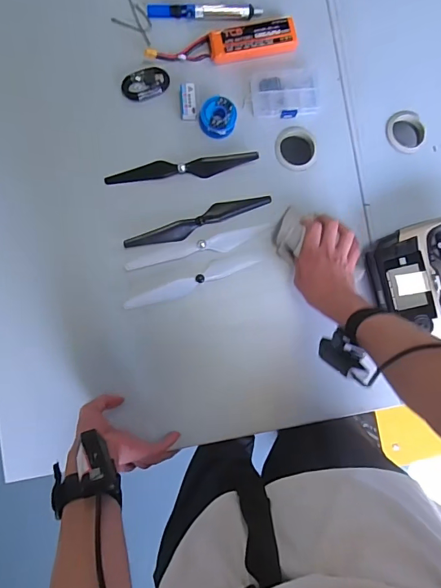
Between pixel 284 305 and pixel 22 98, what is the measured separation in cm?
49.1

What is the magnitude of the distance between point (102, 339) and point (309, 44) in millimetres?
572

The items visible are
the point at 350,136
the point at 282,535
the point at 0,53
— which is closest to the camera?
the point at 282,535

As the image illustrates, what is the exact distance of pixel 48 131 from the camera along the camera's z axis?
614mm

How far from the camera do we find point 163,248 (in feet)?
2.077

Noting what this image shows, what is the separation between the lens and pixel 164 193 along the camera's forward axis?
64.3cm

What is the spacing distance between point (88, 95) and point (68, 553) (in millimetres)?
598

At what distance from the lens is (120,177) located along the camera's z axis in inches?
25.23

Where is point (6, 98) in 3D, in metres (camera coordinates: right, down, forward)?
(-0.302, -0.276, 0.593)

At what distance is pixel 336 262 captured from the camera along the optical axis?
607 millimetres

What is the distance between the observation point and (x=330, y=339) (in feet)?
1.773

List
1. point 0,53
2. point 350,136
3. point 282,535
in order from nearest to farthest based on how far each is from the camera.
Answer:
point 282,535 < point 0,53 < point 350,136

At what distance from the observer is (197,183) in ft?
2.147

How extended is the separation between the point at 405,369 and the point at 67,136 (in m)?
0.552

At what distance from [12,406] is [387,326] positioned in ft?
1.780

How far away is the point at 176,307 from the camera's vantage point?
0.646 m

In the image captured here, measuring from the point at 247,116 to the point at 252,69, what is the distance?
0.235 feet

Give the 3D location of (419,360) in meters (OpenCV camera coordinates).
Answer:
(0.182, 0.061, 0.384)

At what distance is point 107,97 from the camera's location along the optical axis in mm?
642

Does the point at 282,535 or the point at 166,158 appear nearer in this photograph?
the point at 282,535

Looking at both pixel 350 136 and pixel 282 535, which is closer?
pixel 282 535

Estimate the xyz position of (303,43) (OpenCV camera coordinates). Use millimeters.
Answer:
(134, -404, 678)

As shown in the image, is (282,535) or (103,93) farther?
(103,93)
